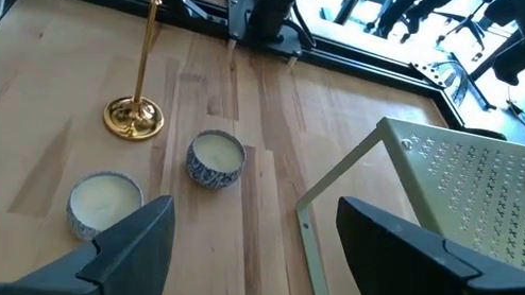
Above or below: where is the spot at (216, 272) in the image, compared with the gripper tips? The spot at (216, 272) appears below the gripper tips in the image.
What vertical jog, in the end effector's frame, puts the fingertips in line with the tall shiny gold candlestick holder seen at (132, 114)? Go 4.0cm down.
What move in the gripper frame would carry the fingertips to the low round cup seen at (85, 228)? Move 12.5cm left, 9.6cm down and 13.4cm forward.
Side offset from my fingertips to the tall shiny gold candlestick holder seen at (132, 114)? I'd say 12.0cm left.
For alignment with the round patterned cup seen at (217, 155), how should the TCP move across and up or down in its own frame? The gripper should go 2.5cm left and 7.6cm down.
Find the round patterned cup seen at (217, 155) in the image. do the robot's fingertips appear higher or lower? The robot's fingertips are lower in the image.
